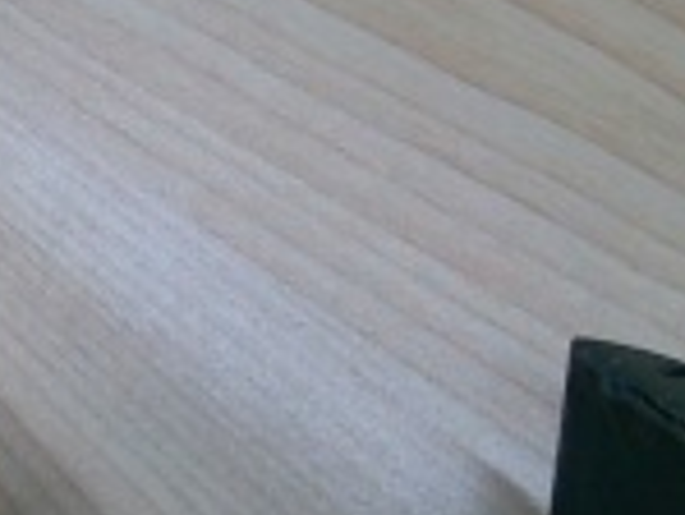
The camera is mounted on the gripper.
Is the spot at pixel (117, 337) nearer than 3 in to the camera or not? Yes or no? no
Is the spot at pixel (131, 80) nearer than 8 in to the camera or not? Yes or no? yes
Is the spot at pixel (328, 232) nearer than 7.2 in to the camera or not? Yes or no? yes
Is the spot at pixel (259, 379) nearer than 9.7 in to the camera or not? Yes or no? yes
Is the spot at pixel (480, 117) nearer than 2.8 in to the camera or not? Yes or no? no
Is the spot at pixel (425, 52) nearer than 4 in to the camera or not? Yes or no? no
